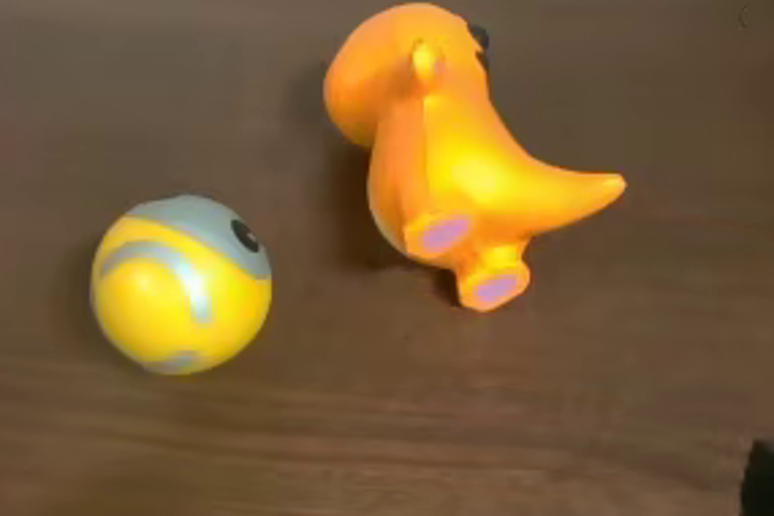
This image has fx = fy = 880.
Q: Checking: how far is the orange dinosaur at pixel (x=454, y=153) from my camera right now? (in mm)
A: 296 mm
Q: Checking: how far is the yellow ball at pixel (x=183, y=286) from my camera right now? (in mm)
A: 261 mm
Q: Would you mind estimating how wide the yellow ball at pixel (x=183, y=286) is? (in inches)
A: 2.2 in
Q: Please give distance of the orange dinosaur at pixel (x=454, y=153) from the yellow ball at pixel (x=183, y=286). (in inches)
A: 4.0 in
